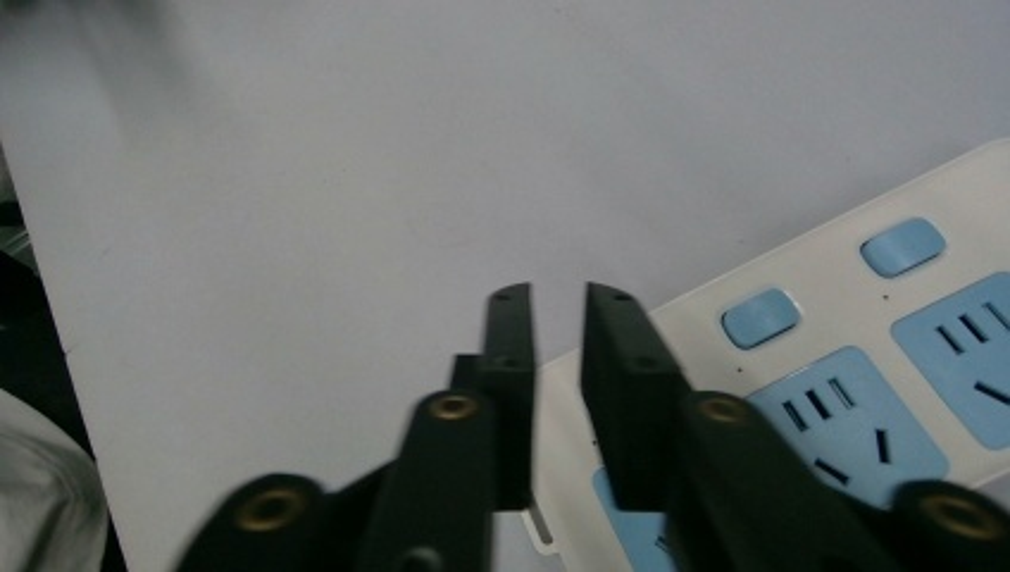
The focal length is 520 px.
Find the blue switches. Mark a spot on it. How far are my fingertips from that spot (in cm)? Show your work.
Where the fingertips would meet: pixel (545, 315), depth ≈ 11.2 cm
Blue switches: pixel (761, 318), depth ≈ 13.6 cm
Ahead = object depth - fingertip depth = 13.6 - 11.2 = 2.4 cm
Right of the fingertips ≈ 5.9 cm
Down from the fingertips ≈ 0.2 cm
Total distance = √(ahead² + right² + down²) = √(2.4² + 5.9² + 0.2²) = 6.4 cm
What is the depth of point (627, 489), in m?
0.08
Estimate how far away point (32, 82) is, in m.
0.29
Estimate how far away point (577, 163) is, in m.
0.20
